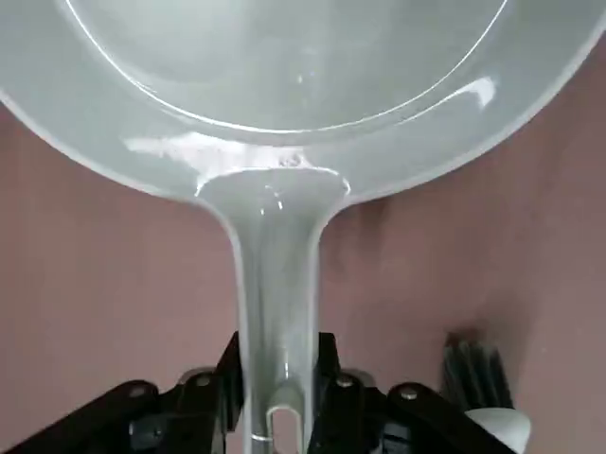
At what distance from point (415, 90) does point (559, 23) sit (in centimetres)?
4.8

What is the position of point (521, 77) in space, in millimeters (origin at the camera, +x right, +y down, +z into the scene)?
(71, -51, 120)

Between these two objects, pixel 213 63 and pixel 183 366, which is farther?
pixel 183 366

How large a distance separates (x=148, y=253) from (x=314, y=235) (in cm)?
15.6

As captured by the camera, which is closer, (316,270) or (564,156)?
(316,270)

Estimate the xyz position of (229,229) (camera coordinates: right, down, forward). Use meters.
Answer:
(-0.024, -0.001, 0.120)

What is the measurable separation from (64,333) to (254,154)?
0.758ft

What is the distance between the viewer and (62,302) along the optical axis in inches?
10.27

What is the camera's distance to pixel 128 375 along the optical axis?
286mm

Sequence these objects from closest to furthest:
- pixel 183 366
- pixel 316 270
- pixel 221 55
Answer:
pixel 316 270 < pixel 221 55 < pixel 183 366

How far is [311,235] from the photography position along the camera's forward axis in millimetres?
123

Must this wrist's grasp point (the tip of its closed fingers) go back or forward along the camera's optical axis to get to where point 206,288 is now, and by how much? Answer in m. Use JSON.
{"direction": "forward", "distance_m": 0.088}

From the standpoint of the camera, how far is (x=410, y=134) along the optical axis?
13.7 centimetres

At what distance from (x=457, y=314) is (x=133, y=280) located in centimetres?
21.6

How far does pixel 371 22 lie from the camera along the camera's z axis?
14.4cm

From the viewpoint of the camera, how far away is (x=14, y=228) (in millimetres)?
238

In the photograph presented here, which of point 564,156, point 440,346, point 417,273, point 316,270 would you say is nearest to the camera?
point 316,270

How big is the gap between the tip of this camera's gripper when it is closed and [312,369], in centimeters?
3.3

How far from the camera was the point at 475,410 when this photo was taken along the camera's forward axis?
8.16 inches

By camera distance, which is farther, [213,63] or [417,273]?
[417,273]

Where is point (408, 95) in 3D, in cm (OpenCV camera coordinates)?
(4.1, -5.5, 14.6)

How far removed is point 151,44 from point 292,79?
0.058m

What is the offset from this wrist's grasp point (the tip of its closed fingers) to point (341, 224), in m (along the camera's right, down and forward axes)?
(0.030, -0.055, 0.062)

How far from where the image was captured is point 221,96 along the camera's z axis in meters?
0.152

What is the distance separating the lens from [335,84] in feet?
0.491

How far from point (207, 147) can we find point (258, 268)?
5.5cm

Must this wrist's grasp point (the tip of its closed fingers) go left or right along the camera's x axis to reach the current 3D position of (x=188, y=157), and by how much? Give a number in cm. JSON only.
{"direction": "left", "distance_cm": 3.6}
